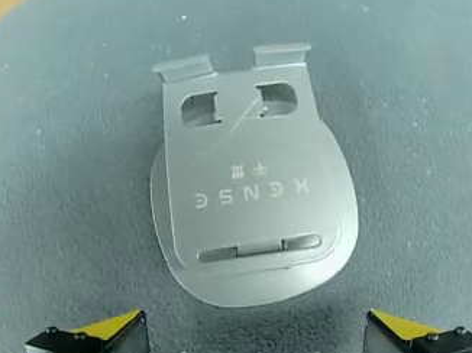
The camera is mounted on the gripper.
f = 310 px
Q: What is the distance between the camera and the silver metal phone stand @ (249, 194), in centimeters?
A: The silver metal phone stand @ (249, 194) sits about 11 centimeters away.
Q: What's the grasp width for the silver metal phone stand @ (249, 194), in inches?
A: Close to 3 inches.
